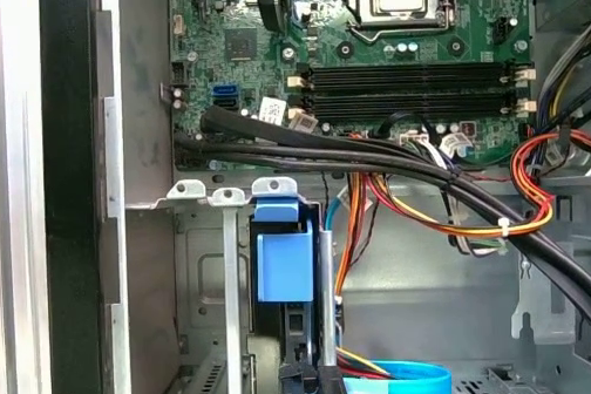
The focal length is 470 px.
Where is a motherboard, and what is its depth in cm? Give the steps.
Position in the image: (320, 24)
Opposite edges: (171, 37), (530, 37)
Apparent size = 530 - 171 = 359 px
Real size: about 24.6 cm
Distance = focal length * real size / apparent size = 470 * 24.6 / 359 = 32.2 cm
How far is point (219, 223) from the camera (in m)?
0.335
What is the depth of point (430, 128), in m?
0.295
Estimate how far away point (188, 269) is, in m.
0.335
